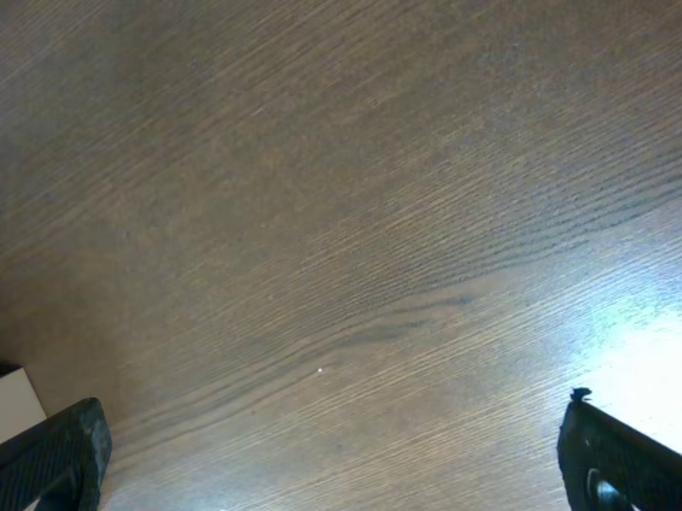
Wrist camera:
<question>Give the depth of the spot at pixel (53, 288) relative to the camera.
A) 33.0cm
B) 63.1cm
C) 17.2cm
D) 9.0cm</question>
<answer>A</answer>
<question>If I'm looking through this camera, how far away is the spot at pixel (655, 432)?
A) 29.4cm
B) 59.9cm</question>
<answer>A</answer>
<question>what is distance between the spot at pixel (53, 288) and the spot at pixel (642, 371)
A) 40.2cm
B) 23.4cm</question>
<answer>A</answer>
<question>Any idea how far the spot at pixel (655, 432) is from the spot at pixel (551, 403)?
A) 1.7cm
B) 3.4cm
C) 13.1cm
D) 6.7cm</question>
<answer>D</answer>
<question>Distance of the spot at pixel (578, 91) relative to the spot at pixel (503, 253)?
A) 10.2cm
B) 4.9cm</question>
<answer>A</answer>
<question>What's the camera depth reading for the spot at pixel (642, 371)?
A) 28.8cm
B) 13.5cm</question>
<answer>A</answer>
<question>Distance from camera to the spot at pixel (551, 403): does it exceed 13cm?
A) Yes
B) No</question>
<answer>A</answer>
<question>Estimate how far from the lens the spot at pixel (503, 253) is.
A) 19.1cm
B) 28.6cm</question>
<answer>B</answer>
